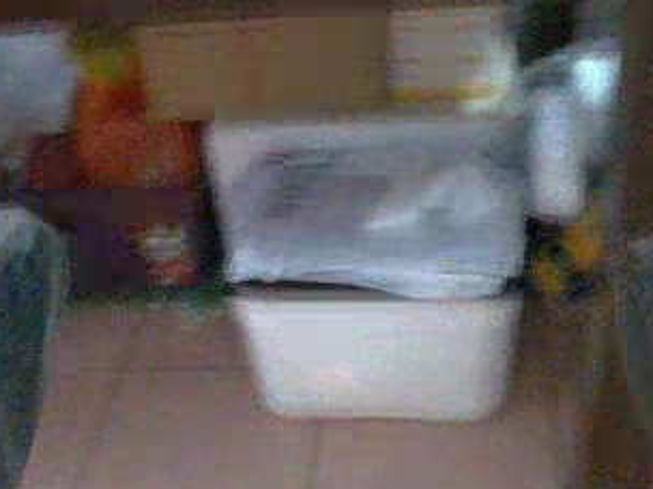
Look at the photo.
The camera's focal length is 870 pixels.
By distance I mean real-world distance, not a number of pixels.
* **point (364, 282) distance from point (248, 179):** 20.6 cm
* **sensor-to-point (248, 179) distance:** 101.3 cm
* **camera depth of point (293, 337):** 96.6 cm
